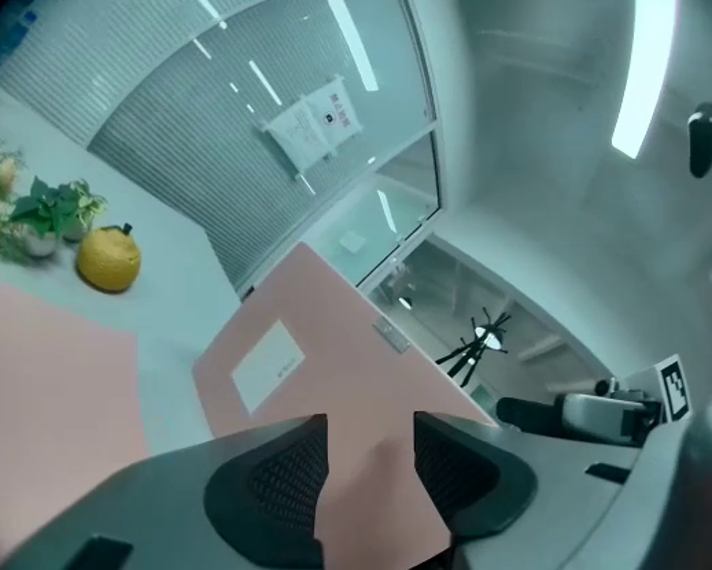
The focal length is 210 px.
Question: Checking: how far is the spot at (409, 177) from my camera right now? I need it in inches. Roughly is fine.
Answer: 88 in

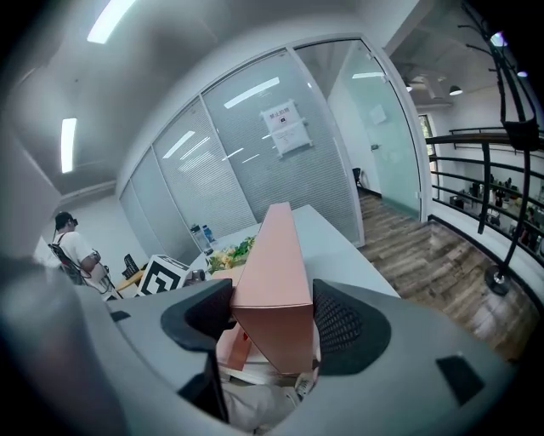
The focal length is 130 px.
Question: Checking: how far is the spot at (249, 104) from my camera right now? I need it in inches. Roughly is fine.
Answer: 42 in

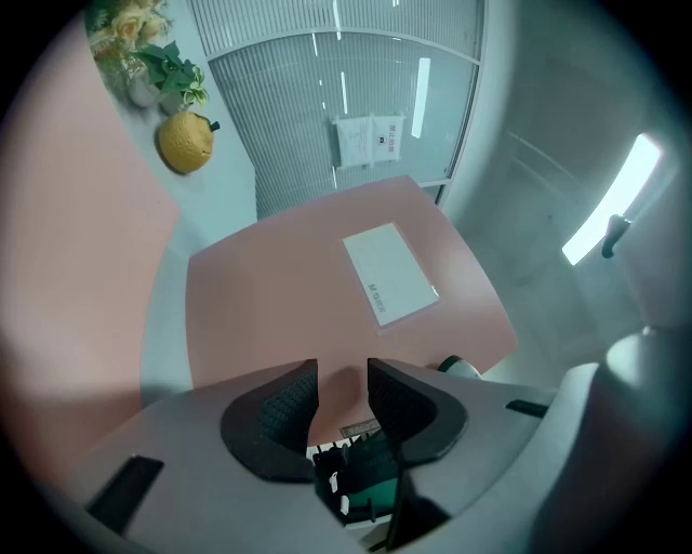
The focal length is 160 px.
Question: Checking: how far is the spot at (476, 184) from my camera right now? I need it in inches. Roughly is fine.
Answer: 58 in

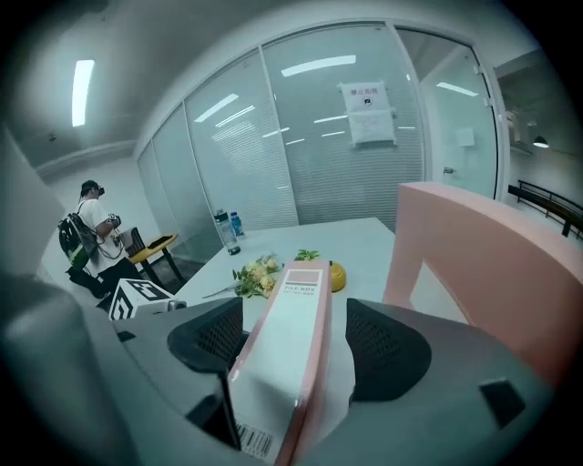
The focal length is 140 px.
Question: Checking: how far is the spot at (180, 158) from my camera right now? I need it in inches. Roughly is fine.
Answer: 56 in

